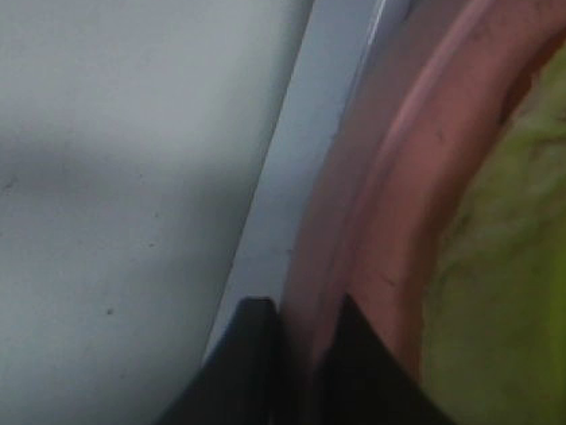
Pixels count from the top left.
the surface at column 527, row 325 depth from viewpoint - 132mm
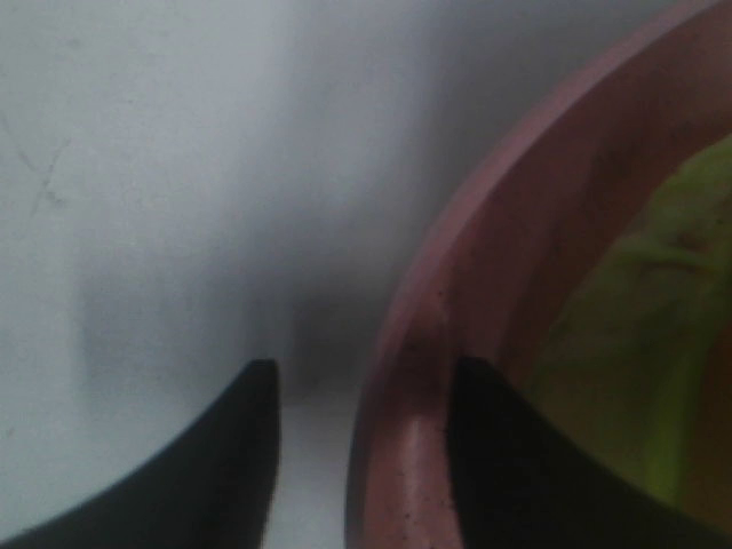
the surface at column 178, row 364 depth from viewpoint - 130mm
